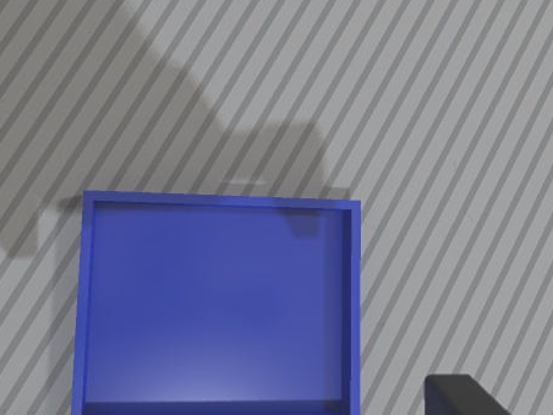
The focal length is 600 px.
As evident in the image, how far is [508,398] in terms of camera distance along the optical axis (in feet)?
0.88

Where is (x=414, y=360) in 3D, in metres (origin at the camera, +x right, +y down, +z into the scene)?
(0.058, 0.065, 0.260)

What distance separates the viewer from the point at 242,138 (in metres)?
0.25

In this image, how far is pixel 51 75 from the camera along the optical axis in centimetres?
24.1

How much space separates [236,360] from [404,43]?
156 mm

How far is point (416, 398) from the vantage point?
0.26 metres

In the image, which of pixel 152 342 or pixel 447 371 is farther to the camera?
pixel 447 371

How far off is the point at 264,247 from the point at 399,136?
7.8cm

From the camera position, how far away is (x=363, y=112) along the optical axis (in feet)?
0.87

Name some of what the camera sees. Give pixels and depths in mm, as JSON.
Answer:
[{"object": "tray", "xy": [217, 314], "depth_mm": 244}]

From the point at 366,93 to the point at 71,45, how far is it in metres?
0.13

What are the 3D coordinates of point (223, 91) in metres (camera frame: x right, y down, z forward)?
(-0.023, -0.050, 0.253)

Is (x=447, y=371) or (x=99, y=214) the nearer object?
(x=99, y=214)

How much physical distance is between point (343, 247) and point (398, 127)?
0.194ft

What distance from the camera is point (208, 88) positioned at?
0.25 meters

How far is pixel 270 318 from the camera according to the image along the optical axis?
24.8 cm

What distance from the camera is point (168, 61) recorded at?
25.0 centimetres
